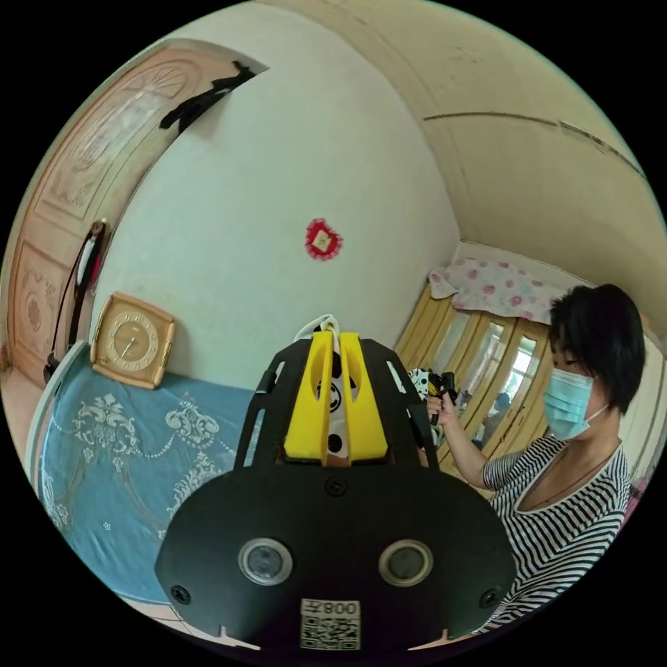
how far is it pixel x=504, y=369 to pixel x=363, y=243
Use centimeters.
They're about 207.5 cm apart.
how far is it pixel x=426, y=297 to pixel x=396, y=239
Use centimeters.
They're about 102.7 cm apart.
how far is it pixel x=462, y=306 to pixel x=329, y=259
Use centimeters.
They're about 180.1 cm apart.
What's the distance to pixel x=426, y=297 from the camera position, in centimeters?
Depth: 253.8 cm.
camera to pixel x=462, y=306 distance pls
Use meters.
Roughly 2.153 m from the viewpoint.
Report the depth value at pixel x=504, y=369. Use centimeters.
173.1 cm or so.
